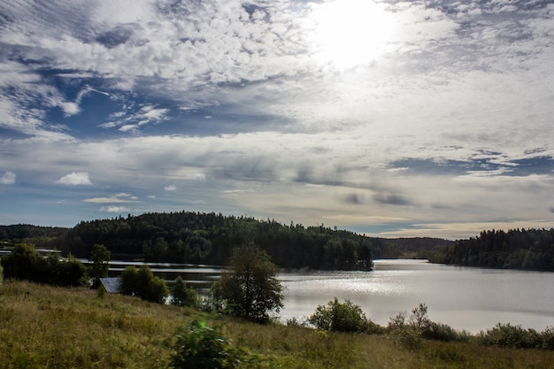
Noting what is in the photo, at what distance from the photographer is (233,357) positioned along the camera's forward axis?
239 inches

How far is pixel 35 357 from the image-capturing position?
807cm

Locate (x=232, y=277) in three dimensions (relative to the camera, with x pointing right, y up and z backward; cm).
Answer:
(-425, -883, -3825)

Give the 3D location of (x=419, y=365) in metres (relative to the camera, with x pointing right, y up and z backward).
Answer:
(4.49, -5.70, -12.65)

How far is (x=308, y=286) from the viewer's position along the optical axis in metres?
74.6

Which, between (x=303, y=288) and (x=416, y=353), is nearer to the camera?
(x=416, y=353)

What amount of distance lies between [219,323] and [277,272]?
33649 mm

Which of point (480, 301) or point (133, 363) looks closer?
point (133, 363)

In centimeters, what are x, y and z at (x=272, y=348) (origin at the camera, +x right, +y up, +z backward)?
(-16, -548, -1347)

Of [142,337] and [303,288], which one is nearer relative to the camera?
[142,337]

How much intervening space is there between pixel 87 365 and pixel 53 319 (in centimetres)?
475

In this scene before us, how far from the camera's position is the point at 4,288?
2348cm

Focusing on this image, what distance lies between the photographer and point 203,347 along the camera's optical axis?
19.4 ft

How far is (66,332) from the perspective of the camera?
10469 mm

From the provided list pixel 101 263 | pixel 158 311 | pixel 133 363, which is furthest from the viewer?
pixel 101 263

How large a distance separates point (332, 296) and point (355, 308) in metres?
26.8

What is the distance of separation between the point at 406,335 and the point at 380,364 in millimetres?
7074

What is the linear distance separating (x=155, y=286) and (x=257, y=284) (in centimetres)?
1754

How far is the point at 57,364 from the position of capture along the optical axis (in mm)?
8055

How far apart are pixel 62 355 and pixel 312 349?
8061mm

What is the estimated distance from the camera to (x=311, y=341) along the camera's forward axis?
15688 millimetres

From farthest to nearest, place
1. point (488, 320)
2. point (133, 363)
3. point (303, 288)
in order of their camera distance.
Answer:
point (303, 288) → point (488, 320) → point (133, 363)

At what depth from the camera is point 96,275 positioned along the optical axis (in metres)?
58.5
